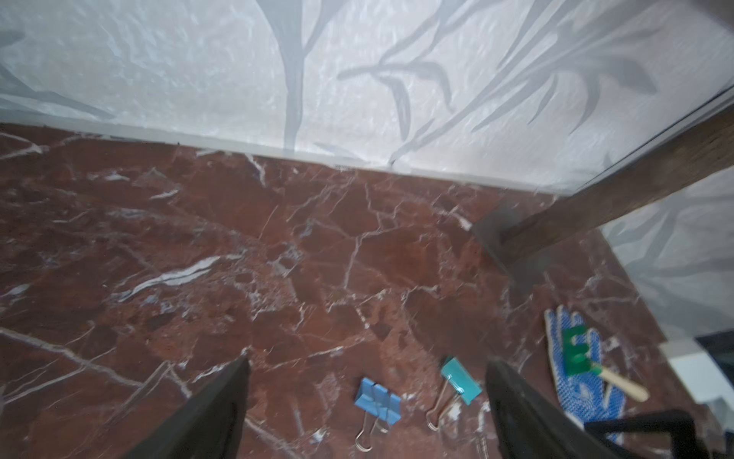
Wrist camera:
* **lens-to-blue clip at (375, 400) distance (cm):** 29.0
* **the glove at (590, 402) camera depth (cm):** 39.4
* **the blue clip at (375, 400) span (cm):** 5.3
